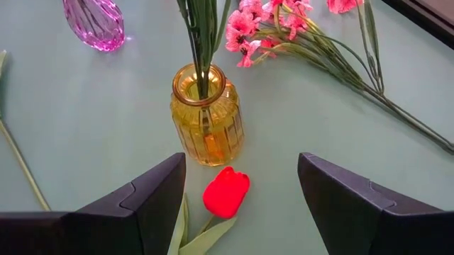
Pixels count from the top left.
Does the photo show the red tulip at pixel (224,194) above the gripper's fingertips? No
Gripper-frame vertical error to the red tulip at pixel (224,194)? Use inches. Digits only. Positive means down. 3
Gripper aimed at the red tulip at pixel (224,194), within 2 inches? No
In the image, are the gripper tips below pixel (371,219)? No
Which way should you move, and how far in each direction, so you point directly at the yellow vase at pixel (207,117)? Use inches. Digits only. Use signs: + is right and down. -1, 0
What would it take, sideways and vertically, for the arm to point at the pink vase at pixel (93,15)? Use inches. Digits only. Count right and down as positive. -7, -3
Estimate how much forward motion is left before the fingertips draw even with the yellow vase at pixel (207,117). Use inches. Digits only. 3
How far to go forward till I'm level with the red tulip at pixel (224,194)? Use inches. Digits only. 3
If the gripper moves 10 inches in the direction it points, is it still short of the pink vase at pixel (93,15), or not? No
